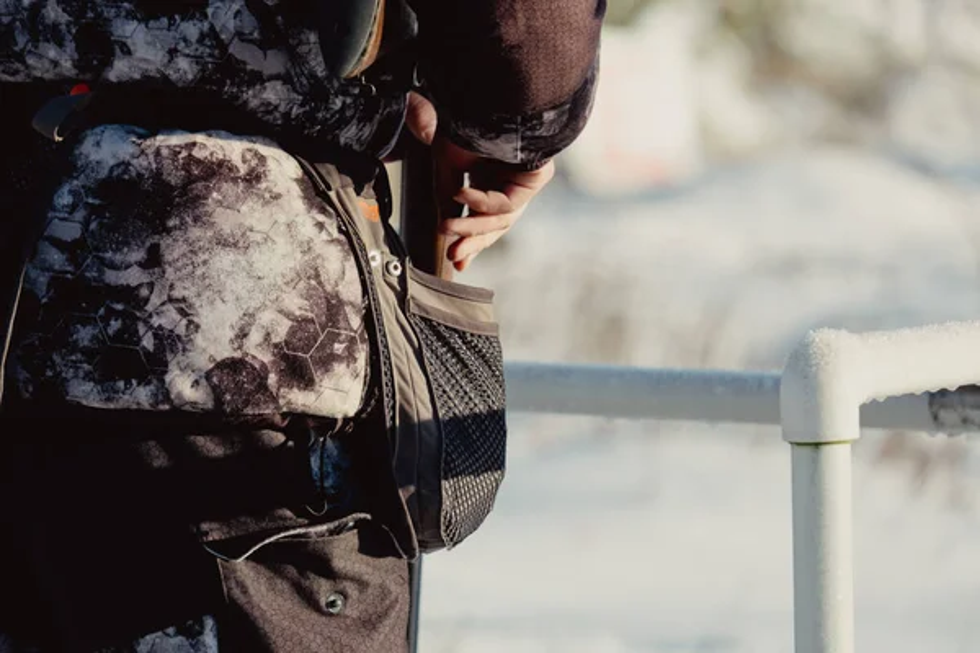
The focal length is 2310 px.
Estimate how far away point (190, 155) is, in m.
1.565
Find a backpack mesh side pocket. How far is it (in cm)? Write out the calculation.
Pixel: (463, 399)
Edges: (453, 284), (476, 529)
Apparent size = √((476 - 453)² + (529 - 284)²) = 246 px
Actual size ≈ 18.0 cm
Depth = focal length · actual size / apparent size = 2310 · 18.0 / 246 = 169.0 cm
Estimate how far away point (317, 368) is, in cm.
157.7
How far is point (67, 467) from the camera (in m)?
1.593
